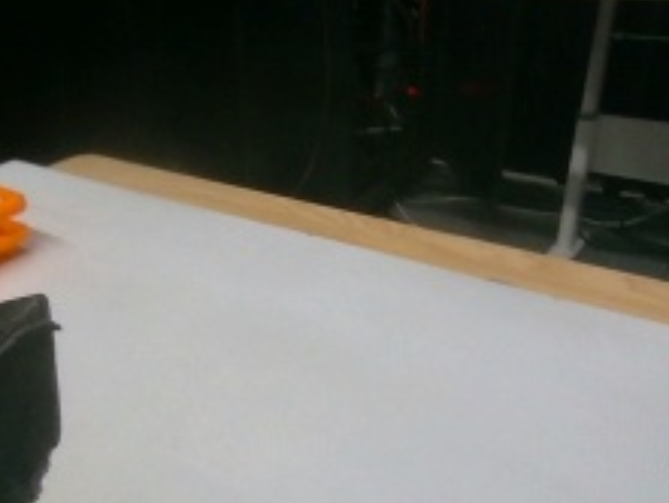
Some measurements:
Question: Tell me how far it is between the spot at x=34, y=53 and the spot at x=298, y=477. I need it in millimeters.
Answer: 1370 millimetres

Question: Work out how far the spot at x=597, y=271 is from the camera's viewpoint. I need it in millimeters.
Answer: 528 millimetres

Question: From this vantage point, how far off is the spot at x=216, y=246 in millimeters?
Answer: 531 millimetres

